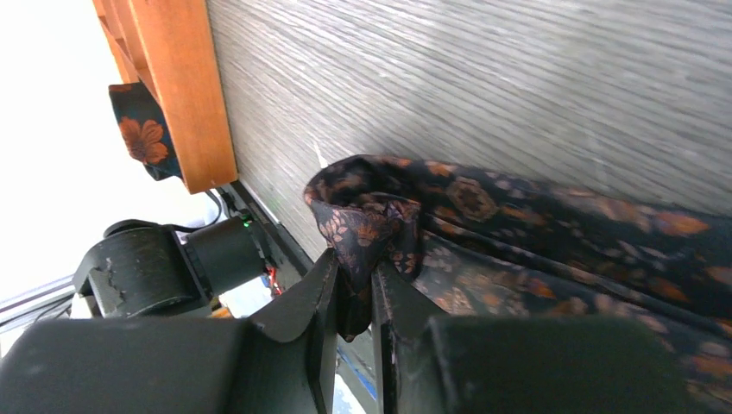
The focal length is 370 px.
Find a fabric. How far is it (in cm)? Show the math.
Pixel: (138, 112)
Edge pixels: (129, 84), (159, 179)
Apparent size = √((159 − 129)² + (179 − 84)²) = 100 px
Real size ≈ 8.4 cm
Distance from the camera = focal length × real size / apparent size = 370 × 8.4 / 100 = 31.1 cm
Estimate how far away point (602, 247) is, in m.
0.09
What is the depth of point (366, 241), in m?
0.12
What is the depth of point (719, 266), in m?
0.07
